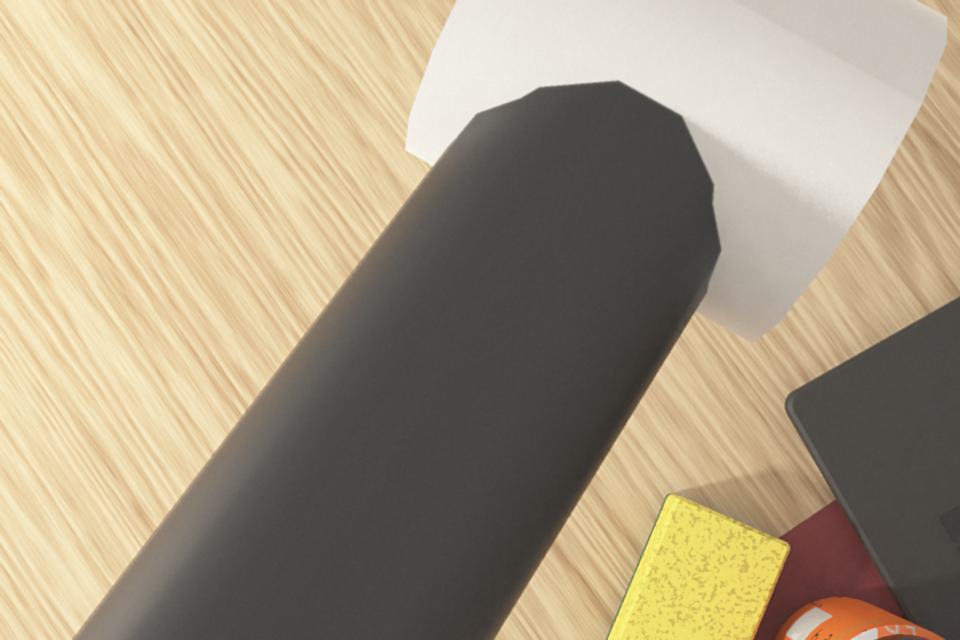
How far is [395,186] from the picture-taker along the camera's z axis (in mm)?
711

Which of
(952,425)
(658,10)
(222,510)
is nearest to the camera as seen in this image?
(222,510)

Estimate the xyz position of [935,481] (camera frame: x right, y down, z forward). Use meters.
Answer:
(0.249, 0.088, 0.683)

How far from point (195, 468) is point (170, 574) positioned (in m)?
0.50

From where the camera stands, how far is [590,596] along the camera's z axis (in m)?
0.69

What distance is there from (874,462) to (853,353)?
62mm

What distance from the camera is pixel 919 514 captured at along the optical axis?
0.68 meters

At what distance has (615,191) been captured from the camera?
0.24 metres

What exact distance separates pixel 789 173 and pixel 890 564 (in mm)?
492

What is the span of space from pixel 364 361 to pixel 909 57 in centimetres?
12.4

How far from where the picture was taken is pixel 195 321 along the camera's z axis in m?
0.70

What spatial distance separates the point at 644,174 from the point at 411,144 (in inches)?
2.45

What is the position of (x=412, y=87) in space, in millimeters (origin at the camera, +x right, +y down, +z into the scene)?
(-39, -133, 716)

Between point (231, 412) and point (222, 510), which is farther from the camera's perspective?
point (231, 412)

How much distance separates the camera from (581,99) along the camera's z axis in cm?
24.5

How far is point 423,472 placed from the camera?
0.695 ft

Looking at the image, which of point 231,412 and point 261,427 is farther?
point 231,412

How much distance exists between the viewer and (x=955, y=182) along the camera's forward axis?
712 millimetres

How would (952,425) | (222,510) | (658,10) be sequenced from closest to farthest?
(222,510), (658,10), (952,425)

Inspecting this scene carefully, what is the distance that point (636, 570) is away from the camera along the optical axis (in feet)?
2.25

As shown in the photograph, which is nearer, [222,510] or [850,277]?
[222,510]

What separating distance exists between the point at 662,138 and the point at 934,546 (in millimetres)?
512

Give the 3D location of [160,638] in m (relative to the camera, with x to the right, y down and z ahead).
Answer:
(-0.051, 0.051, 0.200)
